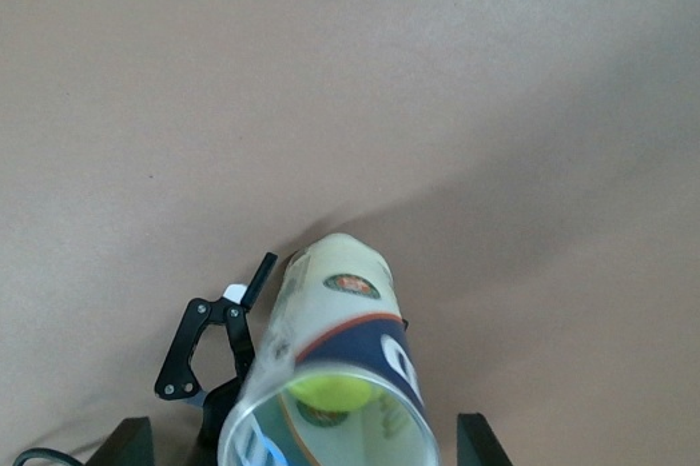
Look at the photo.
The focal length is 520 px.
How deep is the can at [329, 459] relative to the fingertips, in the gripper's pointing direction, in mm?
52 mm

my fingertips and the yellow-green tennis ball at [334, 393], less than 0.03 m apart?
nope

